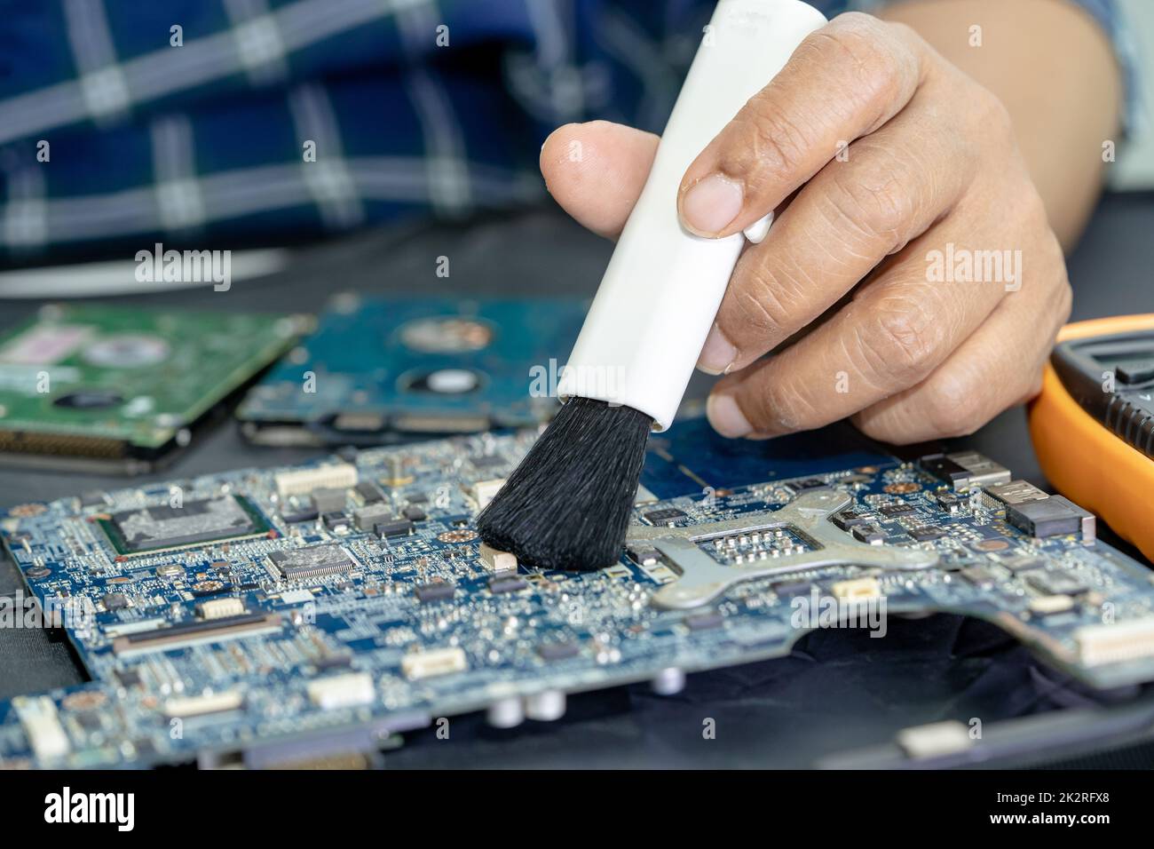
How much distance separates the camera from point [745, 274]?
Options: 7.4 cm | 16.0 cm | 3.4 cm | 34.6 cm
34.6 cm
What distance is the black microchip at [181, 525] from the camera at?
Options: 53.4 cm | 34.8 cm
34.8 cm
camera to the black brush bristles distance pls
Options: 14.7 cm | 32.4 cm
32.4 cm
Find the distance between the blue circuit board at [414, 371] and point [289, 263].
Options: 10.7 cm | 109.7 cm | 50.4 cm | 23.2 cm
10.7 cm
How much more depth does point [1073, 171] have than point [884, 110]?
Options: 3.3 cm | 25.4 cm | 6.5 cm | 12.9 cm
12.9 cm
